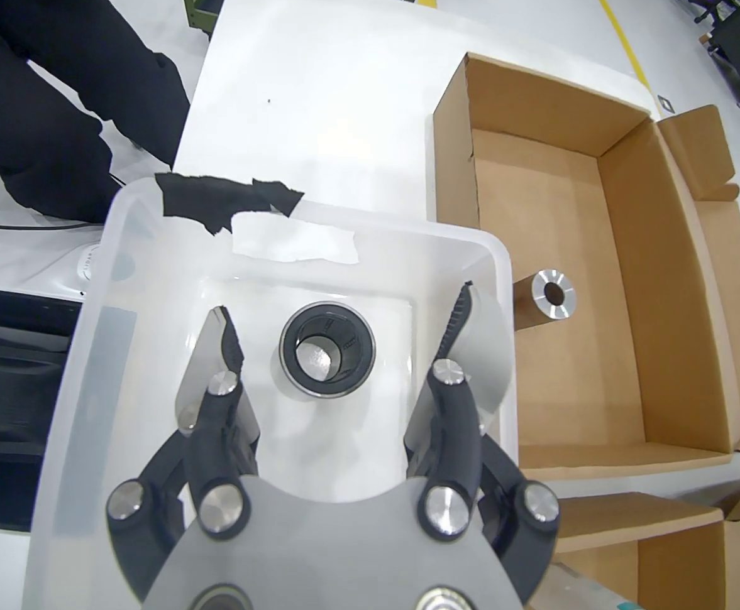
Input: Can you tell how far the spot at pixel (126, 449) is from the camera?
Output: about 178mm
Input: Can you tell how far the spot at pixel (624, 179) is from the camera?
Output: about 310mm
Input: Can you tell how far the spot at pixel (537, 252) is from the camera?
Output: about 289mm
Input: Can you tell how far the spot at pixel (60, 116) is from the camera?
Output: about 323mm
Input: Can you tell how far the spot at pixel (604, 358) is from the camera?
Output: about 277mm
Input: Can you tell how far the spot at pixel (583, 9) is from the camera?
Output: about 1632mm
